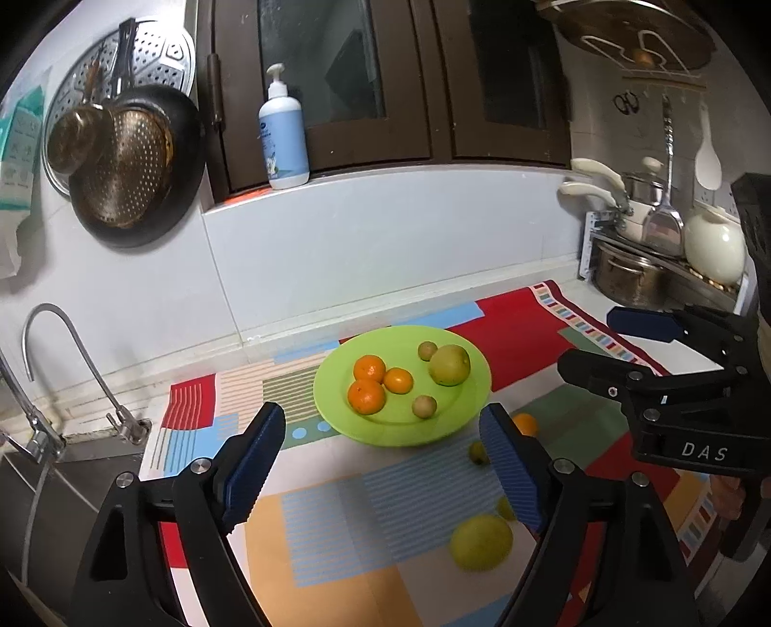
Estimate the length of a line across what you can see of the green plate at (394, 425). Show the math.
Real size ≈ 21.5 cm
Opposite edges: (313, 386), (490, 386)
Size in the image = 490 − 313 = 177 px
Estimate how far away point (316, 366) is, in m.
0.414
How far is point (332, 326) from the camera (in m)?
0.447
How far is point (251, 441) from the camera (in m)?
0.085
